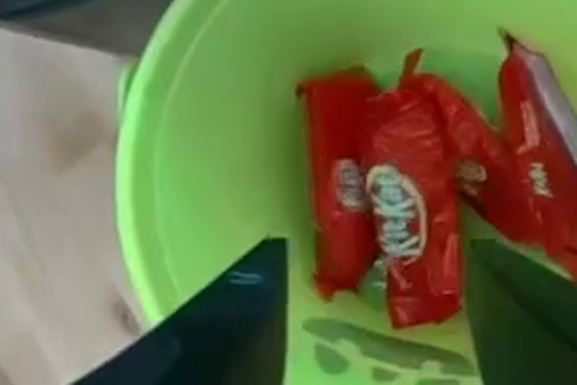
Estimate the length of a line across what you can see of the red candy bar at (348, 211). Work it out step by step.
Actual size ~ 7.9 cm
Endpoints: (337, 74), (355, 288)
Apparent size = sqrt((355 - 337)**2 + (288 - 74)**2) = 215 px
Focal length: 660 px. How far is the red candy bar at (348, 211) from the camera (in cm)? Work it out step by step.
Depth = focal length * actual size / apparent size = 660 * 7.9 / 215 = 24.3 cm
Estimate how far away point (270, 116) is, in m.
0.227
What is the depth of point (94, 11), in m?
0.161
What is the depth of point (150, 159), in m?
0.165
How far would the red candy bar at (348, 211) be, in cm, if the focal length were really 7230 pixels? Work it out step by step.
Depth = focal length * actual size / apparent size = 7230 * 7.9 / 215 = 265.7 cm
